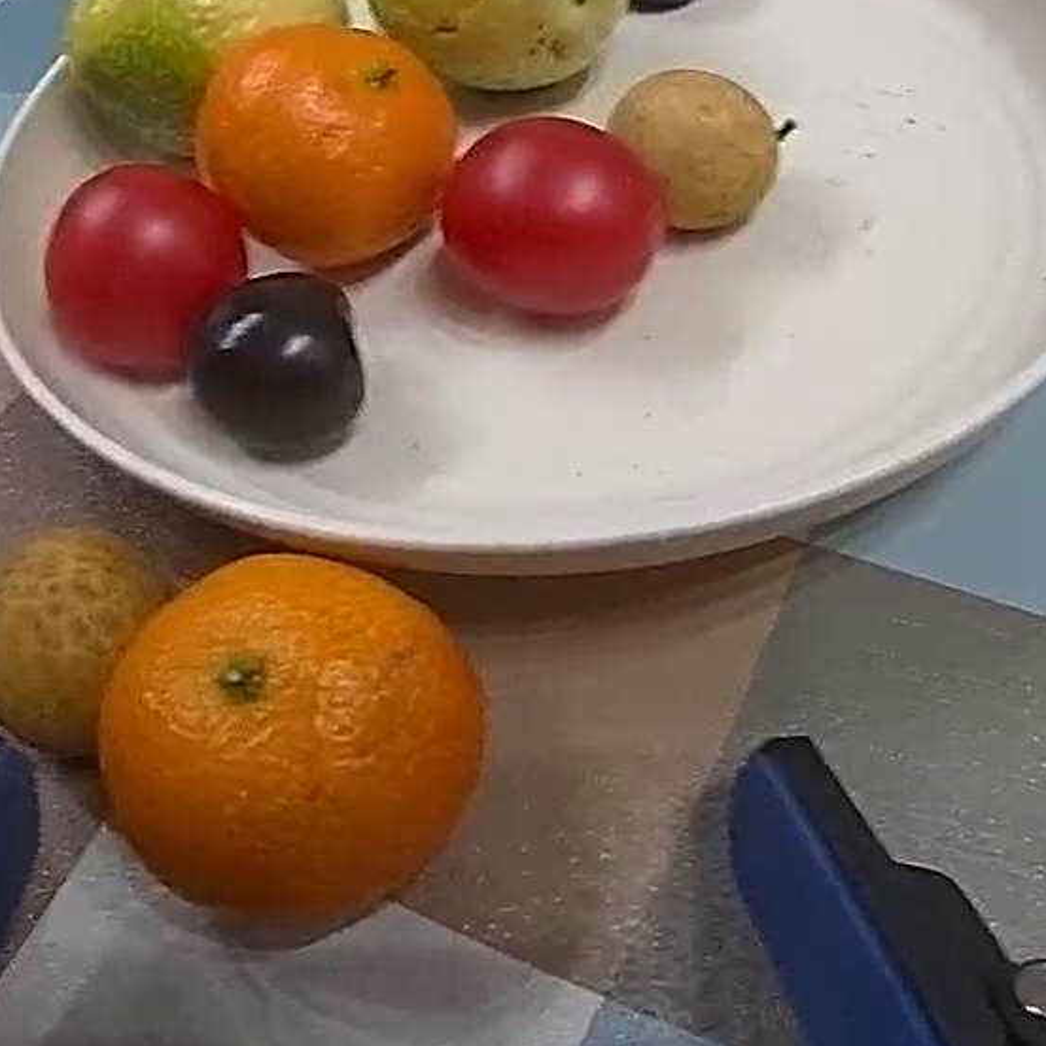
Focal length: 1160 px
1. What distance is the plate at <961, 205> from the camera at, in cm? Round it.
18
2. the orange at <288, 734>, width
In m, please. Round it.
0.04
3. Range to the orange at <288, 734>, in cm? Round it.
12
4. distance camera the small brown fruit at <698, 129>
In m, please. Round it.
0.17
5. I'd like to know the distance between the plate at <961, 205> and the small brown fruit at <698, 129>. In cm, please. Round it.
5
